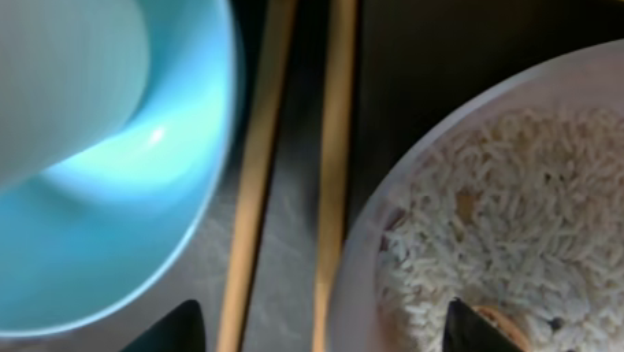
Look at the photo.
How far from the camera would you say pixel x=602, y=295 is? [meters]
around 0.130 meters
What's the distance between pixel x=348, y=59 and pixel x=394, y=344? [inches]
around 3.5 inches
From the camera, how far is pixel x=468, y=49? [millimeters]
around 120 millimeters
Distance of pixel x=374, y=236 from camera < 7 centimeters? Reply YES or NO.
NO
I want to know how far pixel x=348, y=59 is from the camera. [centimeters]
around 12.3 centimeters
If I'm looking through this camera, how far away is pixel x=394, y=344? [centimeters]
around 14.2 centimeters
